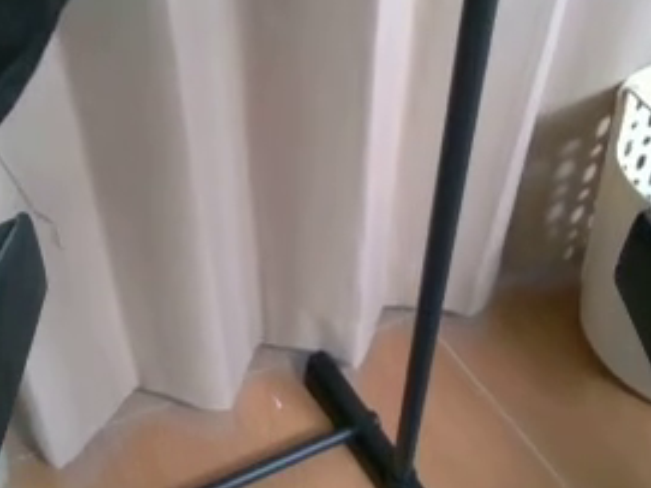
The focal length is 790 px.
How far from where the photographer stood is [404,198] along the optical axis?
0.977 meters

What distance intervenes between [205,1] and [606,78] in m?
0.547

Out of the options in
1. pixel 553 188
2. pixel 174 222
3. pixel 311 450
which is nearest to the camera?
pixel 174 222

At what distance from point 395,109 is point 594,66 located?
27.1 centimetres

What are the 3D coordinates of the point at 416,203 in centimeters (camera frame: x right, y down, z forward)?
(11.1, -5.0, 97.9)

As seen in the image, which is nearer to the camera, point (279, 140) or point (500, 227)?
point (279, 140)

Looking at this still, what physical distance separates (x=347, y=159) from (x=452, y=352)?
38.9 cm

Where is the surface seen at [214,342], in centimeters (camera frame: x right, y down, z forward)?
(-12.4, 11.0, 86.5)

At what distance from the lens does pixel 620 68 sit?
97.0 centimetres

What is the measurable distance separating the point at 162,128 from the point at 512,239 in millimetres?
621

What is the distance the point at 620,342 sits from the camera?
1000 mm

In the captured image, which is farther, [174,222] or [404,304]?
[404,304]

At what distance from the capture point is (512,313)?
3.714ft

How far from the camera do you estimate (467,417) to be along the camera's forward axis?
989mm

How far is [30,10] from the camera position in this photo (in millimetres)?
429

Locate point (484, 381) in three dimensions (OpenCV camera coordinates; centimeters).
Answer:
(20.7, 18.1, 103.5)

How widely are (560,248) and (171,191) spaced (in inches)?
25.64

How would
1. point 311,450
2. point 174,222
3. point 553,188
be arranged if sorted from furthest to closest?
point 553,188, point 311,450, point 174,222

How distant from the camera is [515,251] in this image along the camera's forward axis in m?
1.146

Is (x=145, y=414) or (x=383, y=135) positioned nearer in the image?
(x=383, y=135)

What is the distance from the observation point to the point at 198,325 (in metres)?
0.841

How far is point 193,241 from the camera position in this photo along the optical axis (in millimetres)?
759

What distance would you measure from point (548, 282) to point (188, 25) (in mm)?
743
